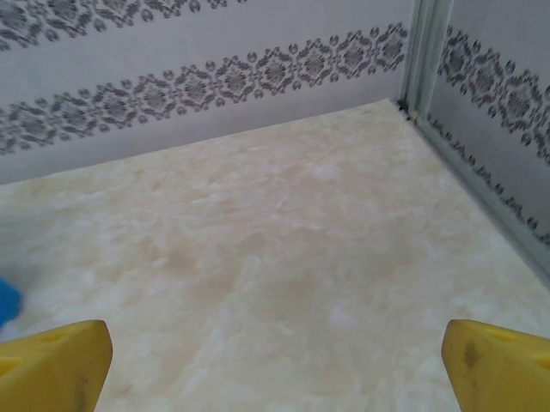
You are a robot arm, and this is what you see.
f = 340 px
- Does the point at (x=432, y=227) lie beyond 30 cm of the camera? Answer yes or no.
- yes
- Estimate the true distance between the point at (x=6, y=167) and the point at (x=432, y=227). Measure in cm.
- 61.1 cm
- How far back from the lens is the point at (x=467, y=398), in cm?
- 8.4 cm
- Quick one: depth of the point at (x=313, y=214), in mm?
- 396 mm
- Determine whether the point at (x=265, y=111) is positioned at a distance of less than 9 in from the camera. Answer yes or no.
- no
